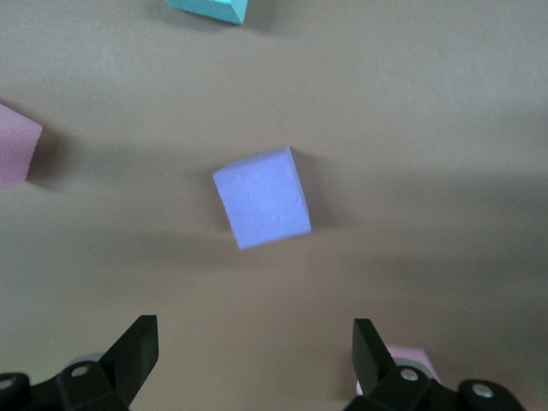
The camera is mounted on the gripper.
Along the direction of approach, how far does the light blue cube @ [259, 188] lie ahead of the tips?
=> 0.084 m.
The pink block @ [20, 132] right of the gripper? Yes or no?
=> No.
Along the approach direction, how far must the gripper still advance to reach the pink block @ [20, 132]?
=> 0.125 m.
